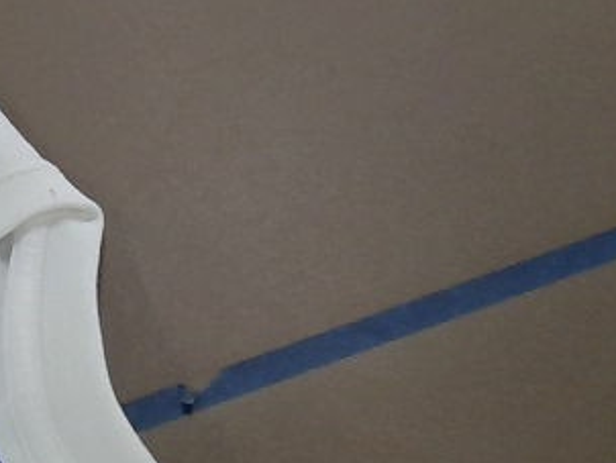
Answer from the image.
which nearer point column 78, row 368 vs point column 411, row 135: Point column 78, row 368.
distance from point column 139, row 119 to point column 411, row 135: 0.089 m.
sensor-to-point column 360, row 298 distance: 0.277 m.
